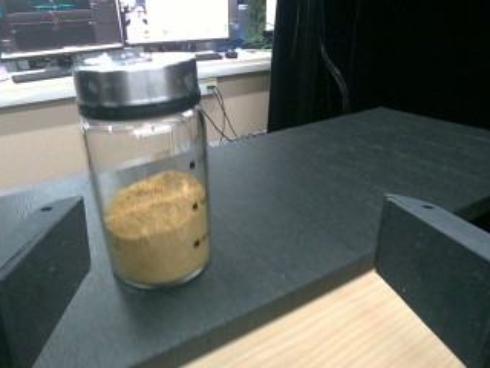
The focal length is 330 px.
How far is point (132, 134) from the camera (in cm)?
14.1
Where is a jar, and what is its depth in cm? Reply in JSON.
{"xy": [138, 95], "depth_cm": 13.6}
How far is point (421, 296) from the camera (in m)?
0.08
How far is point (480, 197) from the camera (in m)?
0.23
